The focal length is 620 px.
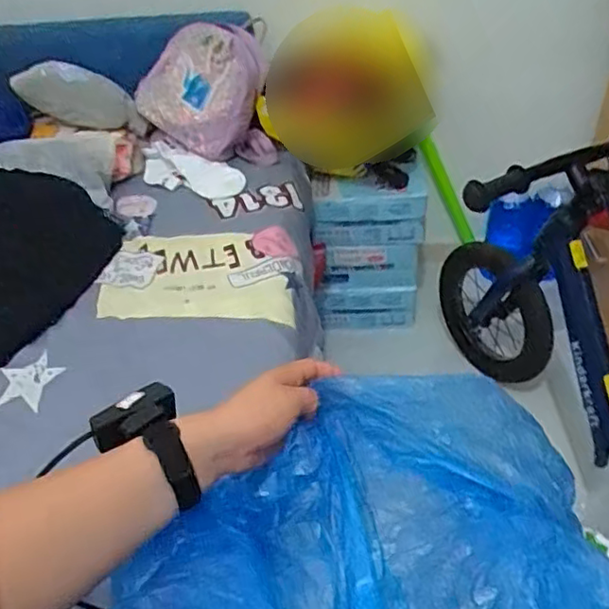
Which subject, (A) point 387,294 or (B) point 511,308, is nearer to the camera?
(B) point 511,308

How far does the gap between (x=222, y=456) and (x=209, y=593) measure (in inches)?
4.58

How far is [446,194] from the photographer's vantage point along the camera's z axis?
1.431m

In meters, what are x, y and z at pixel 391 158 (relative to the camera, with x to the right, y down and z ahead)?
(0.169, -0.285, 1.215)

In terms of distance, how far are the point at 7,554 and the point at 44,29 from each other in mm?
905

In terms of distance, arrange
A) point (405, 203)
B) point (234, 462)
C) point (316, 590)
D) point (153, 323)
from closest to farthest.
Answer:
point (316, 590) → point (234, 462) → point (153, 323) → point (405, 203)

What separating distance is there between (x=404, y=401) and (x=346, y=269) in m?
0.719

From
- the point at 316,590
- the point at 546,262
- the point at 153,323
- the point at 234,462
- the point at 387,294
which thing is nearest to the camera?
the point at 316,590

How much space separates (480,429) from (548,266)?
0.617m

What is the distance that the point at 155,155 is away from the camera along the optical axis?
105.3cm

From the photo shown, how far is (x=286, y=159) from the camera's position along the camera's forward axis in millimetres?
1098

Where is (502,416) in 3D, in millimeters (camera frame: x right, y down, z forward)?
(177, 100, 557)

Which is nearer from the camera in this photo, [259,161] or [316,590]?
[316,590]

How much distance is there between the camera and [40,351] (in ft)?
2.607

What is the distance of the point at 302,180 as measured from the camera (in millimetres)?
1110

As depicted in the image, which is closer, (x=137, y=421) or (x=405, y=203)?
(x=137, y=421)

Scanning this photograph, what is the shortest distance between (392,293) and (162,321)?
61.0cm

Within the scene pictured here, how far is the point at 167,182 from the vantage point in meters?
1.035

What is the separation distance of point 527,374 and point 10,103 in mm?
1049

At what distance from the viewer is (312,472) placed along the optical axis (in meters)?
0.513

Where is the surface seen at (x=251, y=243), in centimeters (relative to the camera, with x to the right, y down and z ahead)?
(-7.9, -9.0, 92.1)

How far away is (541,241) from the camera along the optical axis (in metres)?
1.019

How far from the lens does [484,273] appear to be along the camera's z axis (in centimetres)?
119.1
